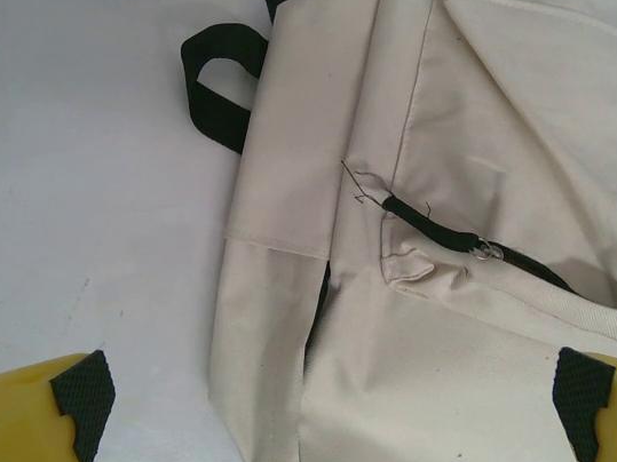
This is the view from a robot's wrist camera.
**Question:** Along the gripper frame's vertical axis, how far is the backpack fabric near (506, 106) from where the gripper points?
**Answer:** I'd say 0.3 inches up.

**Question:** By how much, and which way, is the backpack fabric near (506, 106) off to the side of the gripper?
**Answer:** Roughly 4.0 inches right.

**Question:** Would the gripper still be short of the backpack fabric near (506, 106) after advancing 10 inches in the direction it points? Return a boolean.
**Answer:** false

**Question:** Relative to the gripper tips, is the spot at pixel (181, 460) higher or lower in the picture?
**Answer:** In the picture, the spot at pixel (181, 460) appears lower than the gripper tips.

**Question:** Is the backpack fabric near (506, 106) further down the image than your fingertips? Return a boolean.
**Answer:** False.

